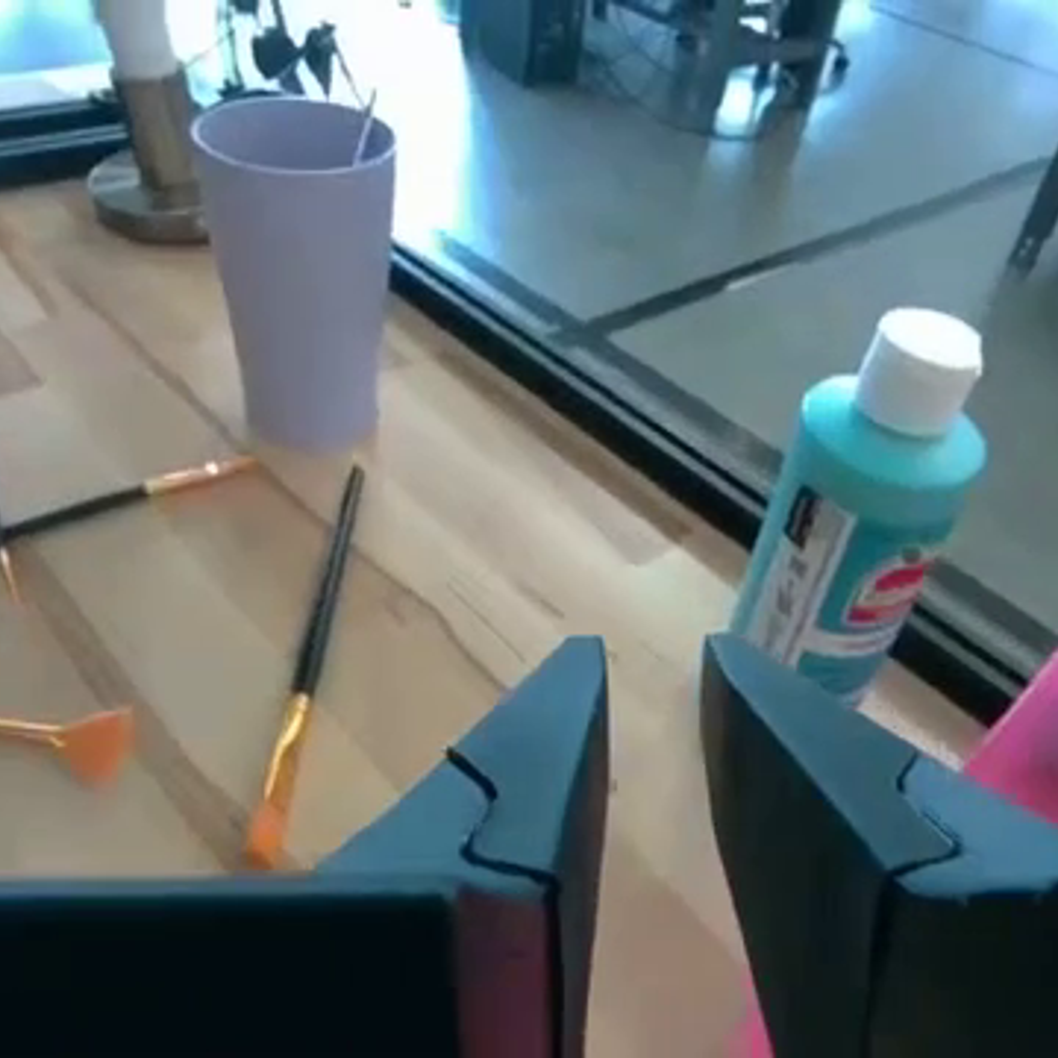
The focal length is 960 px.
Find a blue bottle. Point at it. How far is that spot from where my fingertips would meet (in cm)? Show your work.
Where the fingertips would meet: at (675, 681), depth ≈ 10.9 cm
Blue bottle: at (886, 456), depth ≈ 24.1 cm
Ahead = object depth − fingertip depth = 24.1 − 10.9 = 13.2 cm
Right of the fingertips ≈ 6.6 cm
Down from the fingertips ≈ -3.4 cm
Straight-line distance = √(ahead² + right² + down²) = √(13.2² + 6.6² + (-3.4)²) = 15.1 cm
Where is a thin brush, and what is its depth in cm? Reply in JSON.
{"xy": [283, 765], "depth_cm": 30.0}
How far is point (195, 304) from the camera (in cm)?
50.1
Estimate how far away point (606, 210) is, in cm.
269.7
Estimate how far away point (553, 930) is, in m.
0.061
